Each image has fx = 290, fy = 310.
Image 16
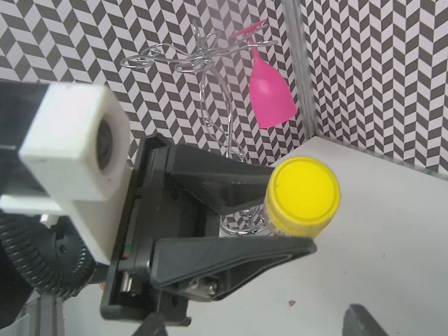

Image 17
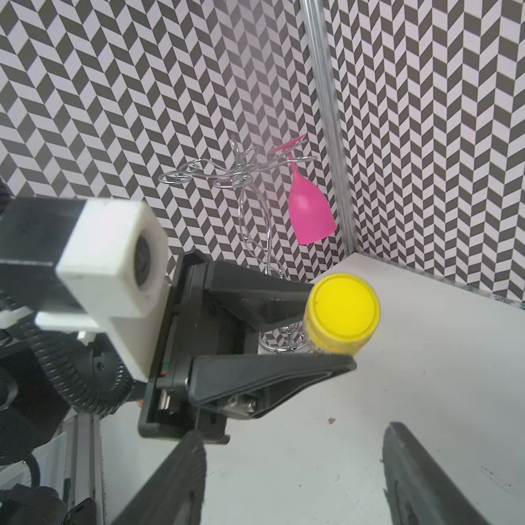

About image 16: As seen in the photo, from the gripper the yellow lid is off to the right.
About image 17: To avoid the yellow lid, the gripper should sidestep left.
